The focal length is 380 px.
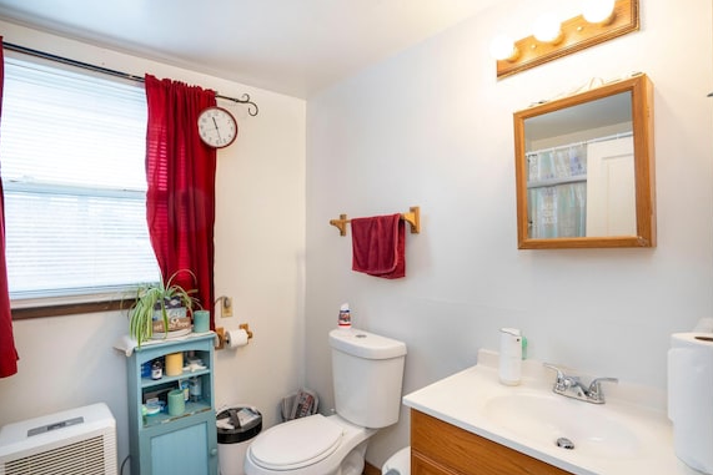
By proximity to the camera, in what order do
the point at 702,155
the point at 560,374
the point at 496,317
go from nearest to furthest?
the point at 702,155
the point at 560,374
the point at 496,317

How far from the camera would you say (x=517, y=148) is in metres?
1.42

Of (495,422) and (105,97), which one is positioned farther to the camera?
(105,97)

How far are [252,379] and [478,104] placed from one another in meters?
2.00

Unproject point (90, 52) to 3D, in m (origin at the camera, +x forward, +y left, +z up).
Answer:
(1.86, 1.30, 0.90)

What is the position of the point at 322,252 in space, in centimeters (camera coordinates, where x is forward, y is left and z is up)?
(245, 22, -10)

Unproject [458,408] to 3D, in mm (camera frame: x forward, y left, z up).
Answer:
(1189, -327, -546)

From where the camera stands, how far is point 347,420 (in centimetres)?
186

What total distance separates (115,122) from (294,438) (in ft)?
5.82

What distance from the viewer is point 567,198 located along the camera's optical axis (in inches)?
51.6

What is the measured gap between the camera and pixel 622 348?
4.00ft

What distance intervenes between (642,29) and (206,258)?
2078mm

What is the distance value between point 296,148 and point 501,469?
2146 mm

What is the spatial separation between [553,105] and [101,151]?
2028mm

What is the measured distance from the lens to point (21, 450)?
4.61 feet

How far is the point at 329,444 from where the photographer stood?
1.64m

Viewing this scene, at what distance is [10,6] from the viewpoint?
1584 millimetres

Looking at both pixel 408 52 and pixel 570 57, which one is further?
pixel 408 52

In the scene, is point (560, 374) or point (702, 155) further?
point (560, 374)

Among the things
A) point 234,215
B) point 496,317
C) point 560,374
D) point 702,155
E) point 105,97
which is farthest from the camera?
point 234,215

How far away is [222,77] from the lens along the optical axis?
226 centimetres

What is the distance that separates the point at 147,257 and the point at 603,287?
2065 millimetres

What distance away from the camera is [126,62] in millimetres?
1957
